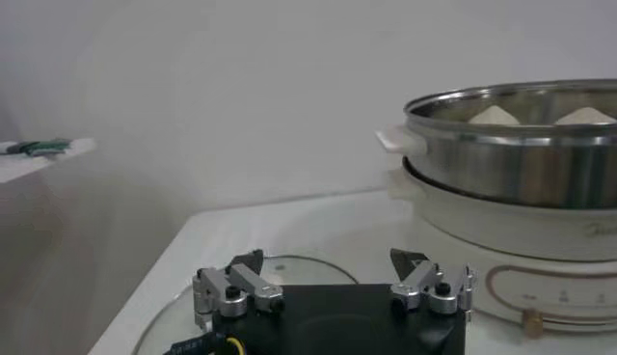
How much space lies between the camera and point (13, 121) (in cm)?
63.8

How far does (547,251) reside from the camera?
0.289m

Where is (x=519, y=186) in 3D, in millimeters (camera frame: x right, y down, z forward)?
(183, 5, 277)

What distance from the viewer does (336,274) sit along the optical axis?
0.450 metres

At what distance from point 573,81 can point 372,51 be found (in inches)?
12.74

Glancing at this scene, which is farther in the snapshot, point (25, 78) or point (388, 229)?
point (25, 78)

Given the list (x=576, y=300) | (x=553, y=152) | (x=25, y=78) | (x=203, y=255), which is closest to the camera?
(x=553, y=152)

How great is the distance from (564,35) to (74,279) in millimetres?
1209

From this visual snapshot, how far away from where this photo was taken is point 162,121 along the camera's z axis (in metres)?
0.650

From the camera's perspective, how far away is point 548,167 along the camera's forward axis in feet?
0.852

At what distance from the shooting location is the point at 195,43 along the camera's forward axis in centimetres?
60.2

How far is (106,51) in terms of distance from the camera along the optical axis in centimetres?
60.1

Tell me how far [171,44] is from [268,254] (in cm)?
43.5

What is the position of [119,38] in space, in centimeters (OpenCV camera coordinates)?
(-36.5, -26.9, 59.4)

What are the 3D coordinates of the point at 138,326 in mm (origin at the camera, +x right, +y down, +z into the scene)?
(-224, 189, 406)

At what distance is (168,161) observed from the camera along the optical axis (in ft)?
2.232

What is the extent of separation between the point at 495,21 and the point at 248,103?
50.5 cm

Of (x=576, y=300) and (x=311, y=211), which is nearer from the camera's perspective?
(x=576, y=300)

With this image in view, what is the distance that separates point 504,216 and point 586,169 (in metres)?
0.073

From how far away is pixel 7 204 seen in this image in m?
0.697

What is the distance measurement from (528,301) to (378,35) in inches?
19.81

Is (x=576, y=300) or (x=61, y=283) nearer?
(x=576, y=300)

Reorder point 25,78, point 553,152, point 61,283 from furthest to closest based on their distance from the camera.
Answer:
point 61,283 → point 25,78 → point 553,152
